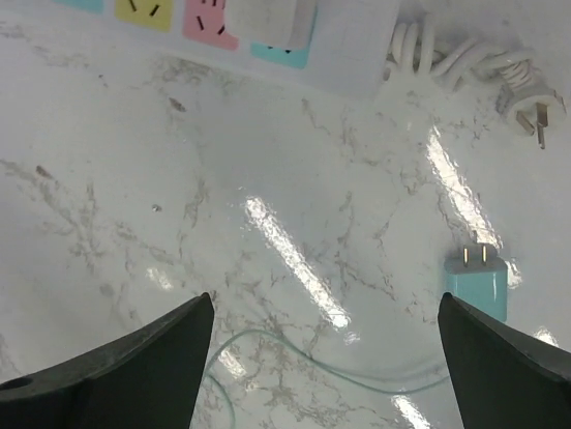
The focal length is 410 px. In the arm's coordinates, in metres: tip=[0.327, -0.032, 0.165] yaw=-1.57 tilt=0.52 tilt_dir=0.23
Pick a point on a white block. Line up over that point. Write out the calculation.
White block: pixel (272, 20)
Where the gripper would land: (353, 203)
Gap right in the image ≈ -0.045 m
Gap up in the image ≈ 0.113 m
Image right, in the arm's axes = (cos(yaw), sin(yaw)) = (cos(-1.57), sin(-1.57)) = (0.001, -1.000)
Image up, in the arm's axes = (-sin(yaw), cos(yaw)) = (1.000, 0.001)
Move = gap right × image right + gap up × image up = -0.045 × (0.001, -1.000) + 0.113 × (1.000, 0.001) = (0.113, 0.045) m
New position = tip + move = (0.327, -0.032) + (0.113, 0.045) = (0.440, 0.013) m
Distance to move = √(0.113² + 0.045²) = 0.122 m
Lined up before the move (within 0.02 m)? 0.122 ≥ 0.02, so no
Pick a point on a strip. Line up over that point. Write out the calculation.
Strip: pixel (342, 41)
Where the gripper would land: (353, 203)
Gap right in the image ≈ -0.006 m
Gap up in the image ≈ 0.102 m
Image right, in the arm's axes = (cos(yaw), sin(yaw)) = (cos(-1.57), sin(-1.57)) = (0.001, -1.000)
Image up, in the arm's axes = (-sin(yaw), cos(yaw)) = (1.000, 0.001)
Move = gap right × image right + gap up × image up = -0.006 × (0.001, -1.000) + 0.102 × (1.000, 0.001) = (0.102, 0.006) m
New position = tip + move = (0.327, -0.032) + (0.102, 0.006) = (0.429, -0.026) m
Distance to move = √(0.102² + 0.006²) = 0.102 m
Lined up before the move (within 0.02 m)? 0.102 ≥ 0.02, so no
